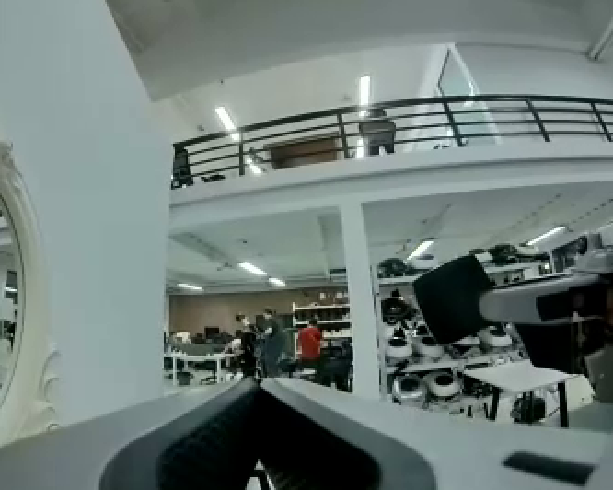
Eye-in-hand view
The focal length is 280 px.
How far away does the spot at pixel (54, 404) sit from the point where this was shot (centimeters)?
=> 32.3 cm.
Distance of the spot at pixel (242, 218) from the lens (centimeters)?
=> 267.6 cm.
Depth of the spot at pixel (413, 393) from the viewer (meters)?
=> 2.184 m.
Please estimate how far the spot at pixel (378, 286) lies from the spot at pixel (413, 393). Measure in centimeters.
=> 96.1 cm.
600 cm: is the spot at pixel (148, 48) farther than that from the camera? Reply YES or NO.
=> NO.
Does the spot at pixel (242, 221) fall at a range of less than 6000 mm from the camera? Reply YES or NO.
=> YES.
